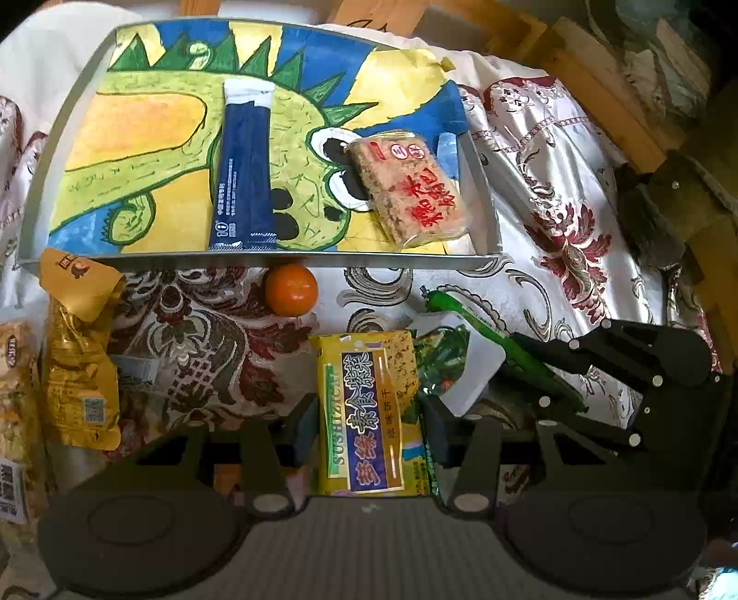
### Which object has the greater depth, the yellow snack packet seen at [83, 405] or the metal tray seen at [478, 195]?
the metal tray

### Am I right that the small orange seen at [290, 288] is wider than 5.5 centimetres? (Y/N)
N

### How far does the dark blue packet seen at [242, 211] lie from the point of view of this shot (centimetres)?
20.9 centimetres

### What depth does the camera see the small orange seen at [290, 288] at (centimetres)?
20.3 centimetres

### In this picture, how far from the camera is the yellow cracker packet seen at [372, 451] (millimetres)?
136 millimetres

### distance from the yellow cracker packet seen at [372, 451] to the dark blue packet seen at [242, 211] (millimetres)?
170 millimetres

